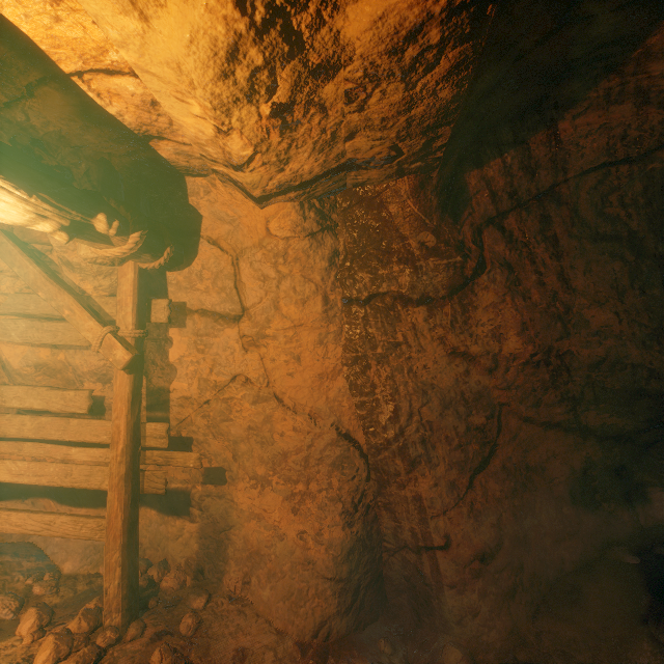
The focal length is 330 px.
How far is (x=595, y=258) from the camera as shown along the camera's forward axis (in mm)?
3312

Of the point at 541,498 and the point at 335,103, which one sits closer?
the point at 335,103

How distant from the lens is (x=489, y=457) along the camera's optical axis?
11.5ft

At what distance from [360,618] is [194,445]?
2.57 meters

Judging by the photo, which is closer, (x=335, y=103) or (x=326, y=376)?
(x=335, y=103)

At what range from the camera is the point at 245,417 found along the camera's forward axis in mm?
3805

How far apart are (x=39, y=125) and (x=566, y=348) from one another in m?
4.83

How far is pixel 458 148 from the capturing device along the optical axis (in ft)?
9.69

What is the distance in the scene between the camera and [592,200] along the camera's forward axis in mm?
3223

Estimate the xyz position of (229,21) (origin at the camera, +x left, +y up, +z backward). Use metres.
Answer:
(0.42, 1.29, -1.38)

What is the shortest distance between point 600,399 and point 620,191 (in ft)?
6.76

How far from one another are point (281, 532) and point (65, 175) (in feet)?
12.9

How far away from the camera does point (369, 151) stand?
100.0 inches

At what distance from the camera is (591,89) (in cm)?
262

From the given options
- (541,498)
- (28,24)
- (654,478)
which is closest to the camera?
(28,24)

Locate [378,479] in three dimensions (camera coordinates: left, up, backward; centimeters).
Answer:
(-50, -159, -356)

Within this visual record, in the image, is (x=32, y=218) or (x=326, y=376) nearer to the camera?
(x=32, y=218)

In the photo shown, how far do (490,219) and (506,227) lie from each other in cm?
19

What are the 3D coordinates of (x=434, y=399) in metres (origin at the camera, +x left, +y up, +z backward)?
(-1.07, -0.71, -3.47)

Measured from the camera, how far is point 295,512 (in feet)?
11.8

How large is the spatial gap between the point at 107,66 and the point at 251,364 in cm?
265

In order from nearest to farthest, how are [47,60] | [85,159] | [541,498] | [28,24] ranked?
[28,24]
[47,60]
[85,159]
[541,498]

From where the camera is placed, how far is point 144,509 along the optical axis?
427 cm
